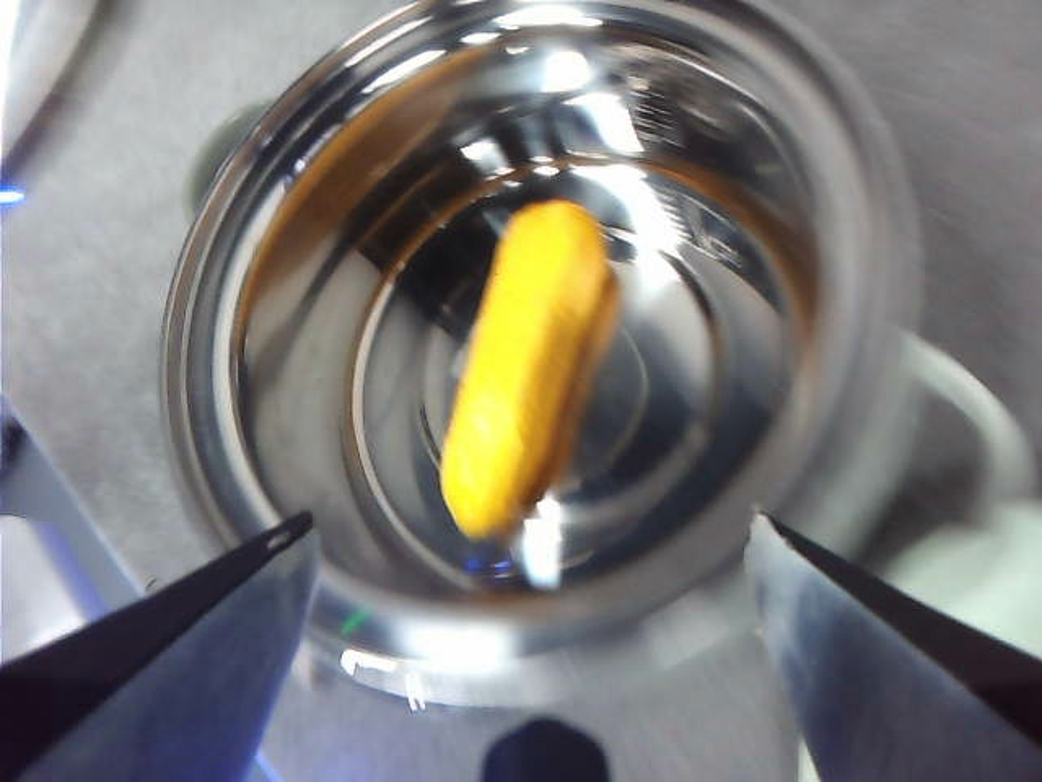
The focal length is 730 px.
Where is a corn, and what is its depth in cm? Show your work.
Location: (547, 310)
Edges: (481, 538), (579, 205)
Apparent size = √((579 - 481)² + (538 - 205)²) = 347 px
True size ≈ 13.5 cm
Distance from the camera = focal length · true size / apparent size = 730 · 13.5 / 347 = 28.4 cm
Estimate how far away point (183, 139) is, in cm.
51.7
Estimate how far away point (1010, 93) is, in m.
0.34
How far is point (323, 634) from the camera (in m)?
0.20
